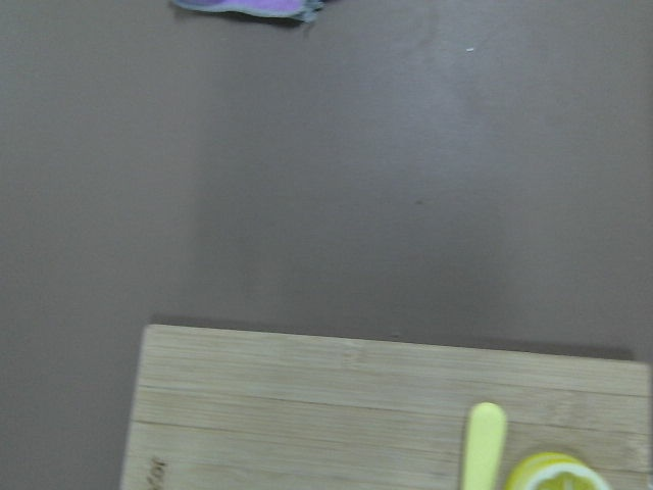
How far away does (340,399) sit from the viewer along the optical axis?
12.08 inches

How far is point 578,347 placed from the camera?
315mm

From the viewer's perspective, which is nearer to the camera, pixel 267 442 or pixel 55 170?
pixel 267 442

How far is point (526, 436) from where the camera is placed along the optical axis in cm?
29.3

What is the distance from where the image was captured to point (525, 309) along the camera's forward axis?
322mm

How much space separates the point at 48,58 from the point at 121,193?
0.443ft

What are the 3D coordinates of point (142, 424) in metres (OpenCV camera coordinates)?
(-0.125, 0.122, 0.318)

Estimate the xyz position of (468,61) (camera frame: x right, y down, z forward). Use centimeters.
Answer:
(10.6, -13.6, 35.4)

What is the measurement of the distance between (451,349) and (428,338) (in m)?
0.022

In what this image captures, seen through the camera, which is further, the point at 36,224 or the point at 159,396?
the point at 36,224

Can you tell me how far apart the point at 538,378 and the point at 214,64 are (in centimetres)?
32.5

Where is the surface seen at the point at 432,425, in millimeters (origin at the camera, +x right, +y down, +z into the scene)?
(66, 115, 300)

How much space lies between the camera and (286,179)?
1.156 ft

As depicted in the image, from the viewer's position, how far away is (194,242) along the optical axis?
35.1 cm

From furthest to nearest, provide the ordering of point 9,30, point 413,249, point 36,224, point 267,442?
1. point 9,30
2. point 36,224
3. point 413,249
4. point 267,442

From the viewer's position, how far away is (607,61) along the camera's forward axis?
34.4 cm

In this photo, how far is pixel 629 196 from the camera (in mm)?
328

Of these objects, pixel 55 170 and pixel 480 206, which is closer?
pixel 480 206

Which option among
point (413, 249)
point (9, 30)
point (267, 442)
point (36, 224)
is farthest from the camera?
point (9, 30)

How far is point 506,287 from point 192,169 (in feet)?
0.804

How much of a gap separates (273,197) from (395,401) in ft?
0.547

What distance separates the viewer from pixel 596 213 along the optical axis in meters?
0.328

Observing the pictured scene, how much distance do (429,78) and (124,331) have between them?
29.3 centimetres
